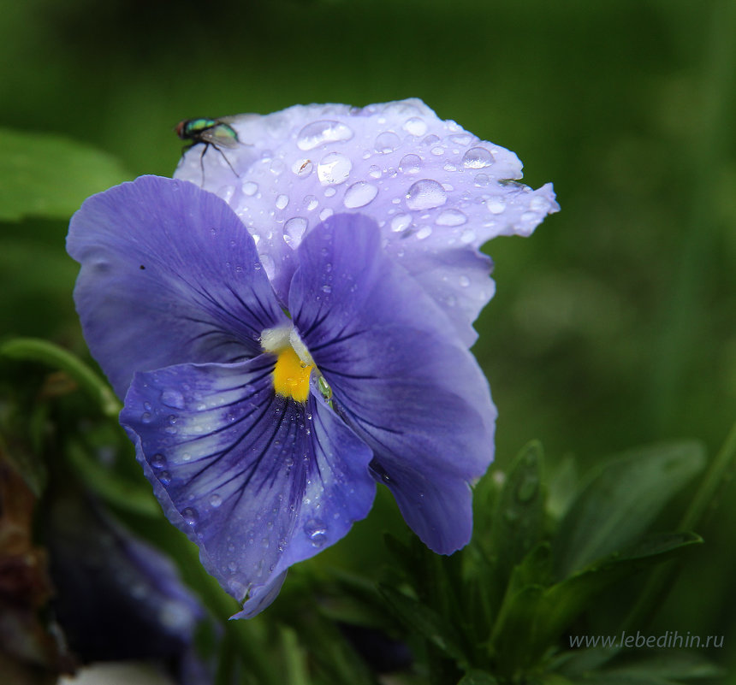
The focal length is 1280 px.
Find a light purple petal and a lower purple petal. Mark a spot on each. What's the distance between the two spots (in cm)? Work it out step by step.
Light purple petal: at (378, 184), depth ≈ 16.3 cm
Lower purple petal: at (394, 374), depth ≈ 15.5 cm
Offset across the image ≈ 2.4 cm
Depth offset = 16.3 - 15.5 = 0.8 cm
Distance = √(offset across the image² + depth offset²) = √(2.4² + 0.8²) = 2.5 cm
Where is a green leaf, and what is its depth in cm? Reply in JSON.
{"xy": [598, 581], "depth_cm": 18.0}
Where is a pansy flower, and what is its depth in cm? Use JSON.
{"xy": [303, 327], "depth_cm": 16.6}
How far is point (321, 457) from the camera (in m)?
0.163
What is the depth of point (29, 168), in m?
0.238
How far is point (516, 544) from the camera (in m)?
0.190
